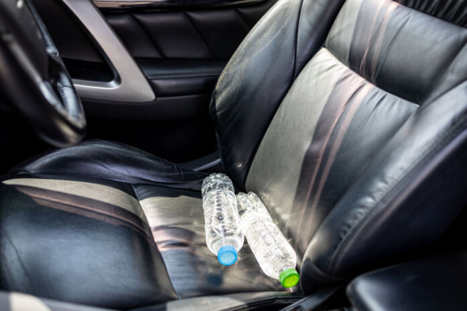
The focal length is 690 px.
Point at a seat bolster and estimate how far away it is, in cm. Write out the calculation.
Position in the image: (112, 165)
Endpoints: (14, 168), (204, 175)
Span in pixels = sqrt((204 - 14)^2 + (175 - 168)^2) = 190 px
Real span ≈ 38.6 cm
Distance = focal length * real span / span in pixels = 690 * 38.6 / 190 = 140.2 cm
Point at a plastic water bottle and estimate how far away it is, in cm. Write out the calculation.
Position in the image: (267, 240)
Endpoints: (241, 193), (292, 286)
Span in pixels = sqrt((292 - 241)^2 + (286 - 193)^2) = 106 px
Real span ≈ 19.6 cm
Distance = focal length * real span / span in pixels = 690 * 19.6 / 106 = 127.6 cm
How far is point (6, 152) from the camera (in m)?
1.474
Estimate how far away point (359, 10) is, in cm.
120.6
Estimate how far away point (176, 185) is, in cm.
143.3
